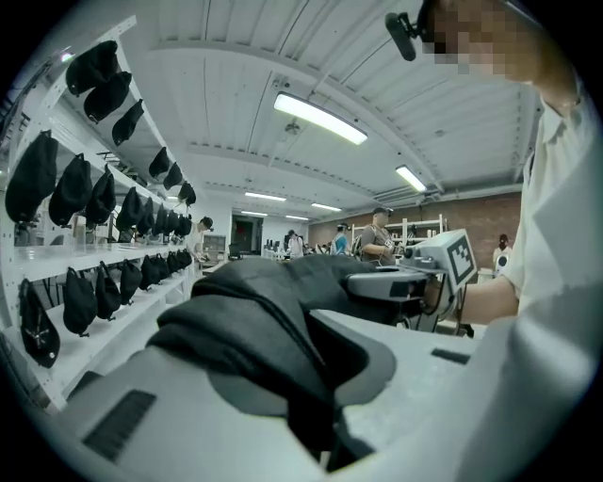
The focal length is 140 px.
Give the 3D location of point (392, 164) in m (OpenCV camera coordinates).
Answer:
(1.907, -1.610, 2.474)

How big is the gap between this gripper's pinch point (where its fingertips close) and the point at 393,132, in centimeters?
233.2

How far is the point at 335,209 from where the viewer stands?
4.58 metres

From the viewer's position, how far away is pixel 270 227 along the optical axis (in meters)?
5.10

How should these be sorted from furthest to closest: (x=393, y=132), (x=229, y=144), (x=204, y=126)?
(x=229, y=144)
(x=204, y=126)
(x=393, y=132)

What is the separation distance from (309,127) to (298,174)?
1.26 metres

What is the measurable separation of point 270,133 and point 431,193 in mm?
4053

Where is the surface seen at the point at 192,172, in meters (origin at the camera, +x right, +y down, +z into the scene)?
(-2.772, -1.733, 2.886)

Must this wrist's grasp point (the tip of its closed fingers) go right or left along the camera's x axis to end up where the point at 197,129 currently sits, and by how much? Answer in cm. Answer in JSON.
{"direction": "left", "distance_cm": 172.4}

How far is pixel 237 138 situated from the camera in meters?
2.05

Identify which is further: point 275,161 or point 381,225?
point 275,161

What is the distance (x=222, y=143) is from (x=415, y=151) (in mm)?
3388

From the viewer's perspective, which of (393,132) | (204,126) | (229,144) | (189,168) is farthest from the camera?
(189,168)

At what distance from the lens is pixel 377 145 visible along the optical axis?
2.03m

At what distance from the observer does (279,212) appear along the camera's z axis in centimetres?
495.4

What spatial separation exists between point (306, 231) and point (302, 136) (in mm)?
3839

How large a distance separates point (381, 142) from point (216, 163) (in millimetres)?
3423

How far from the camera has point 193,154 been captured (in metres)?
2.10

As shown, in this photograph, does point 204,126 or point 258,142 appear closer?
point 204,126

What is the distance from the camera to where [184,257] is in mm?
1408

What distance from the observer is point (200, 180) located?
3.53 metres

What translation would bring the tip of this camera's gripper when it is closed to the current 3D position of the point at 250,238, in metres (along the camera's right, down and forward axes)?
(-1.972, -0.128, 5.117)

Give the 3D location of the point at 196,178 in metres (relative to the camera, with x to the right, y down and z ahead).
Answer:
(-3.017, -1.791, 3.333)

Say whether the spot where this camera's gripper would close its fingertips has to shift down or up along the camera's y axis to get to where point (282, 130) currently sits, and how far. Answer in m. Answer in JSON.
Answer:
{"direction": "up", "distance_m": 1.808}

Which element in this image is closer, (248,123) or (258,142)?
(248,123)

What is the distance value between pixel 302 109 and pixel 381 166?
225.1 cm

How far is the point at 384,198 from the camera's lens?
378.6cm
